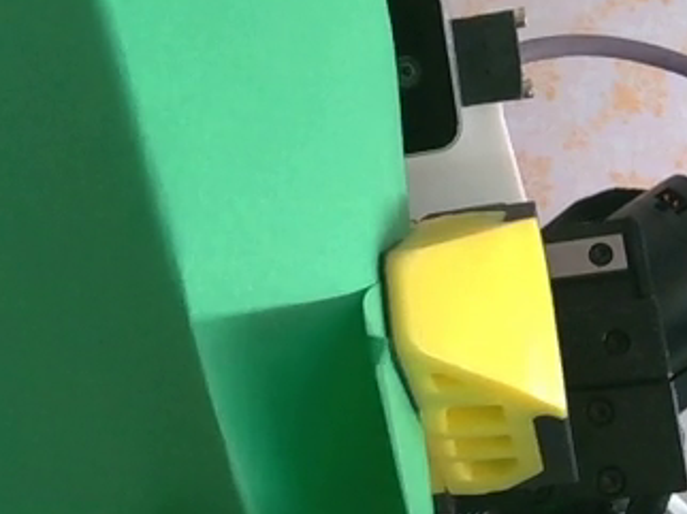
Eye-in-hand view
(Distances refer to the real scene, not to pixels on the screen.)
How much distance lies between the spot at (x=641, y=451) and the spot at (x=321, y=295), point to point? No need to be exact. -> 119 millimeters
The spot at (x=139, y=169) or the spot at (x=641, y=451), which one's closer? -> the spot at (x=139, y=169)
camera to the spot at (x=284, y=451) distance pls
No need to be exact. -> 92 millimeters
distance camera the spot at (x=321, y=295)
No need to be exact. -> 102 millimeters
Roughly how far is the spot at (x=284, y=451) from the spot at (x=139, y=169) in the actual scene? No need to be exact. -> 34 millimeters
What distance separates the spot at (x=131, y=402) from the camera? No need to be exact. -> 95 millimeters
